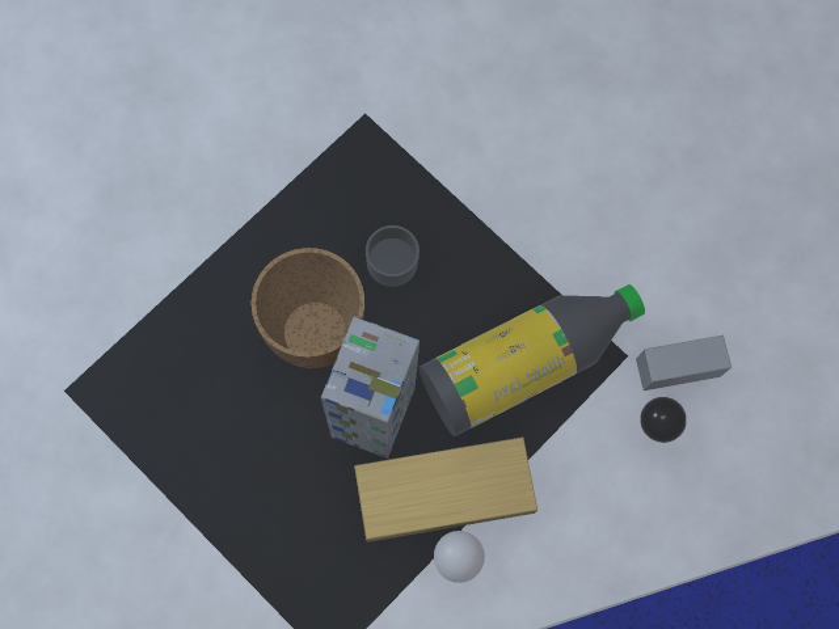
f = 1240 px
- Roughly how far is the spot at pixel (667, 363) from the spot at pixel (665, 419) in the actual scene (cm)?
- Approximately 4.9 centimetres
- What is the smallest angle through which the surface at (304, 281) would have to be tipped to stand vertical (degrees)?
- Approximately 10 degrees
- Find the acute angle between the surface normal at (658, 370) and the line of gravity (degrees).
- Approximately 1 degree
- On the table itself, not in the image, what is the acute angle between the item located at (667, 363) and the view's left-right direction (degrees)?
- Approximately 11 degrees
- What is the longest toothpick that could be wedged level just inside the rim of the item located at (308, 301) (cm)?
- Approximately 8.4 centimetres
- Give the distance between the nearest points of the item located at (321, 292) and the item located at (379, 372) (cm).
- Approximately 0.4 centimetres
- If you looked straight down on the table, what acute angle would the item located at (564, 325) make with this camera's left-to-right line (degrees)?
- Approximately 28 degrees
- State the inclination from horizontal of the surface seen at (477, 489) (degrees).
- Approximately 0 degrees
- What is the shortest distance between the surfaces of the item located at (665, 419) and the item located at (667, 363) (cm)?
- Approximately 1.1 centimetres
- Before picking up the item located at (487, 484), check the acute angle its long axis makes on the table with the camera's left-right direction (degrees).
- Approximately 10 degrees
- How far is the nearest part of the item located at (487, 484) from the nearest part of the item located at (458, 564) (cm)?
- Approximately 0.5 centimetres
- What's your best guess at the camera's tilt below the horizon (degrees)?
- Approximately 75 degrees
